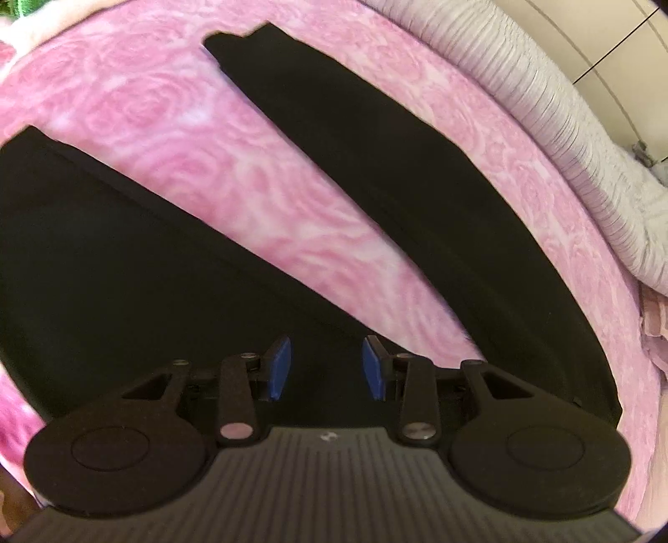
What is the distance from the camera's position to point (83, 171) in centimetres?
17.3

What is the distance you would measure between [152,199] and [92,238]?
0.170 feet

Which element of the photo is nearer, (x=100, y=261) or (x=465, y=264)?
(x=100, y=261)

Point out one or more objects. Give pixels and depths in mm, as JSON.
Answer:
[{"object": "pink rose-patterned blanket", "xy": [167, 138], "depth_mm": 215}]

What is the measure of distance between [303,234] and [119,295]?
14.1 cm

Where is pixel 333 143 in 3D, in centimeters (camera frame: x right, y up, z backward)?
(0.5, 11.7, -27.7)

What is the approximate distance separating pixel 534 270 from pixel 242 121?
1.231 ft

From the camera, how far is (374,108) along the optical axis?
32.0 centimetres

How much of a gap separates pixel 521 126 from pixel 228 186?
2.032 ft

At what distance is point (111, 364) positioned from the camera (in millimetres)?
149

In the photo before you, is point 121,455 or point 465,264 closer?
point 121,455

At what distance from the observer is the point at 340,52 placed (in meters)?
0.360

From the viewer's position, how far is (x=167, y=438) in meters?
0.053

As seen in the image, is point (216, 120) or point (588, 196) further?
point (588, 196)

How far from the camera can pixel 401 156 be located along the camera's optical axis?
30.6cm

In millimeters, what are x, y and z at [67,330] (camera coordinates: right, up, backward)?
(-166, -40, -142)

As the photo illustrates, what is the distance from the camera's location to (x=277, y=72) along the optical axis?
0.289 meters

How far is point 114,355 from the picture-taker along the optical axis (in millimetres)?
152
